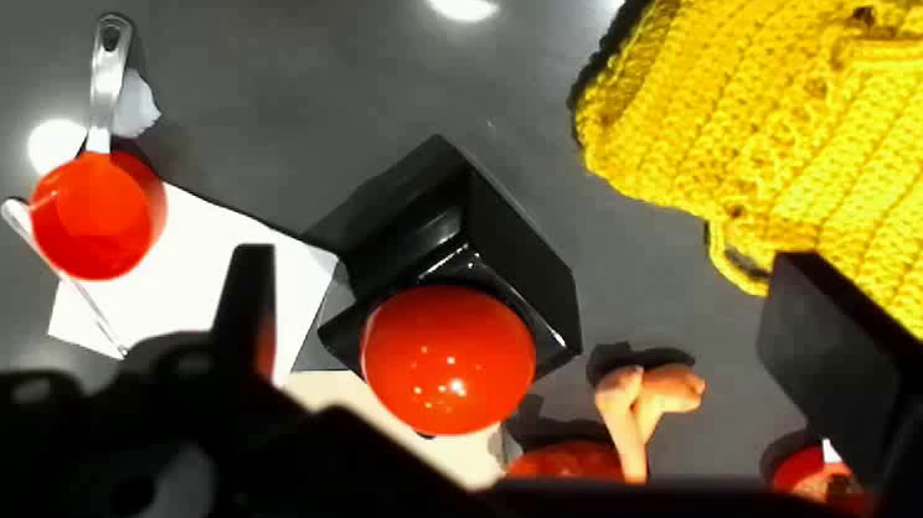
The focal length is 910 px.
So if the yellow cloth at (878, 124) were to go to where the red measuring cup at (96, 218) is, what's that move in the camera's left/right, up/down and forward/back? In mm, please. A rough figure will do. left by 392 millimeters / down by 47 millimeters / forward by 103 millimeters
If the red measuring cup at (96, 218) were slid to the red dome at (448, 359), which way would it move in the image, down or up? down
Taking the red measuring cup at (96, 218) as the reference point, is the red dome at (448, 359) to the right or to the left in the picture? right
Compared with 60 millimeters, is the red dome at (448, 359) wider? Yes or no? yes
